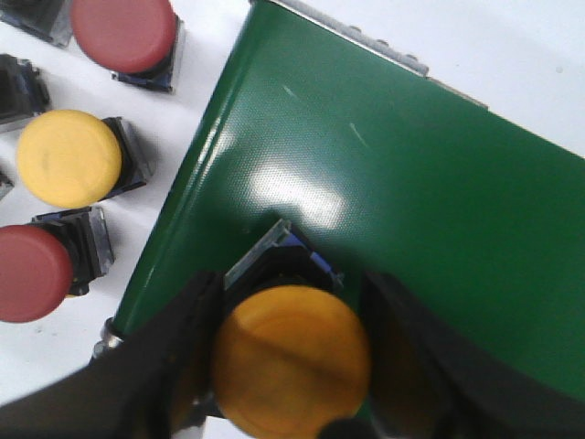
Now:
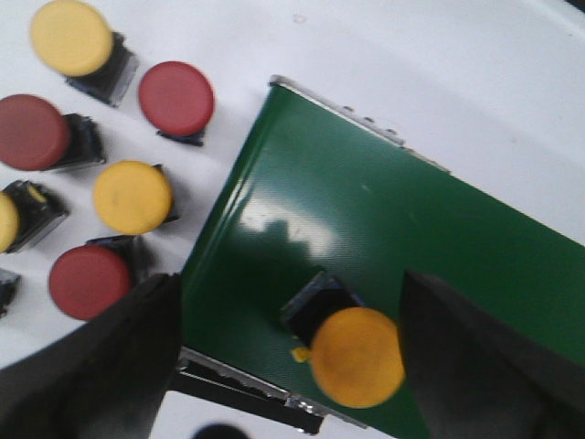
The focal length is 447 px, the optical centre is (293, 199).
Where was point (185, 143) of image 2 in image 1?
[149, 88]
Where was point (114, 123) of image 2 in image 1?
[63, 68]
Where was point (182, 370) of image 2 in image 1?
hidden
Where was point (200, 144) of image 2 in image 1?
[169, 89]
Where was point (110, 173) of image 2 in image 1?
[36, 127]
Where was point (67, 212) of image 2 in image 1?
[10, 182]
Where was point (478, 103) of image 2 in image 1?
[516, 26]
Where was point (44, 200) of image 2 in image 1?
out of view
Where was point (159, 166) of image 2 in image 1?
[117, 120]
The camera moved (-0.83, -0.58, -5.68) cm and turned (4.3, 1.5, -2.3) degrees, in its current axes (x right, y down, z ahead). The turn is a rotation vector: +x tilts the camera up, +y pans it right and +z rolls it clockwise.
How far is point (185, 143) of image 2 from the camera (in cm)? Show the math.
In image 1: (149, 88)
Lens distortion: small
With the camera's turn undone = (149, 88) rotated by (-4.3, -1.5, 2.3) degrees = (142, 116)
Disparity in x = 142 − 185 = -43 px
Pixels from centre = 142 − 293 = -151 px
Depth = (focal length × move right − pixels from centre × move ahead) / disparity = (447 × (-0.83) − (-151) × (-5.68)) / (-43) = (-371.01 − 857.68) / (-43) = -1228.69 / (-43) = 28.6 cm
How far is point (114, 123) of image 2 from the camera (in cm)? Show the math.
In image 1: (63, 68)
Lens distortion: small
With the camera's turn undone = (63, 68) rotated by (-4.3, -1.5, 2.3) degrees = (58, 93)
Disparity in x = 58 − 114 = -56 px
Pixels from centre = 58 − 293 = -235 px
Depth = (focal length × move right − pixels from centre × move ahead) / disparity = (447 × (-0.83) − (-235) × (-5.68)) / (-56) = (-371.01 − 1334.8) / (-56) = -1705.81 / (-56) = 30.5 cm
